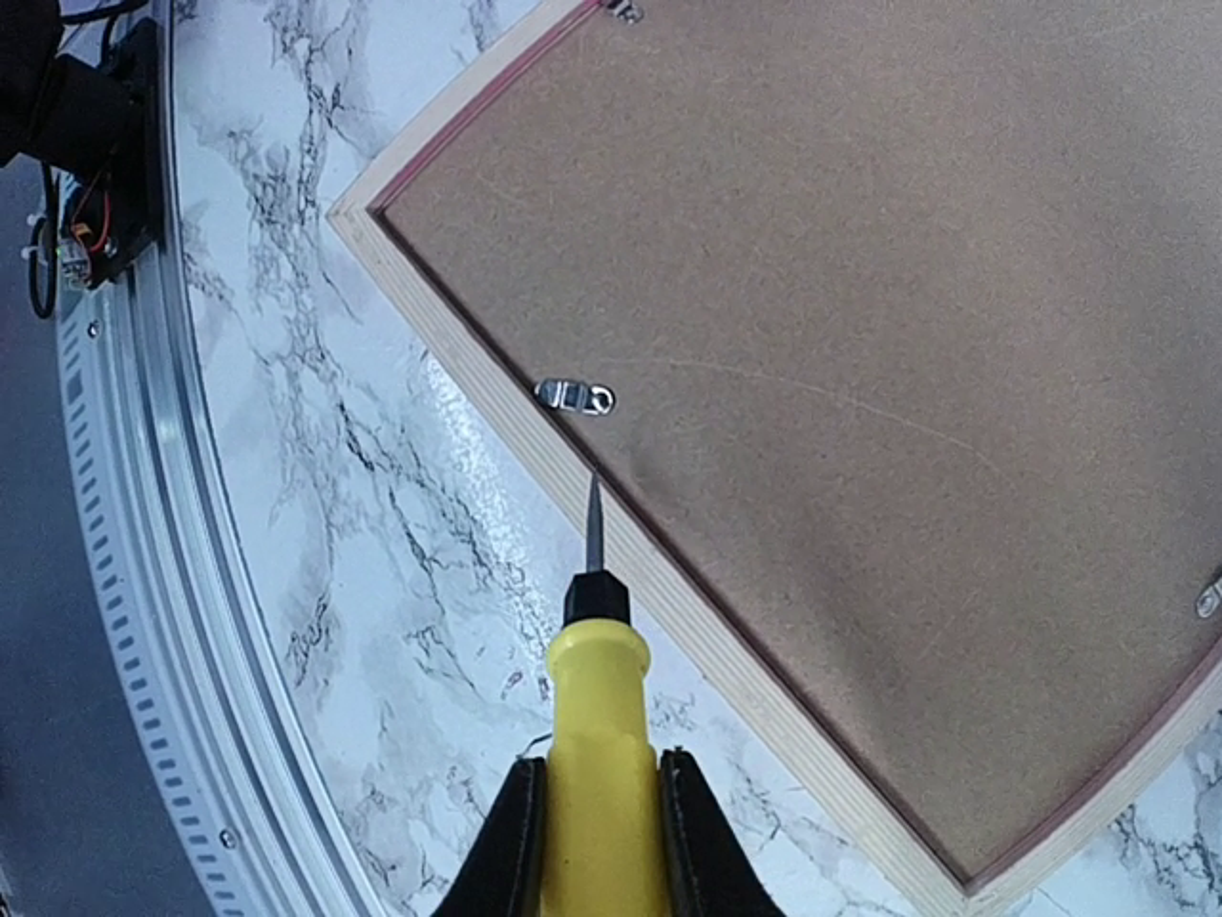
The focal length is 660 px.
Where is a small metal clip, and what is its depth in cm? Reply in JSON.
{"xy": [554, 392], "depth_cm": 19.9}
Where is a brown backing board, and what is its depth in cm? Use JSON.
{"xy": [863, 281], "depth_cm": 17.5}
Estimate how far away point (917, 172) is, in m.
0.172
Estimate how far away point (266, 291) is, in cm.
25.0
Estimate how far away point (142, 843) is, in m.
0.263
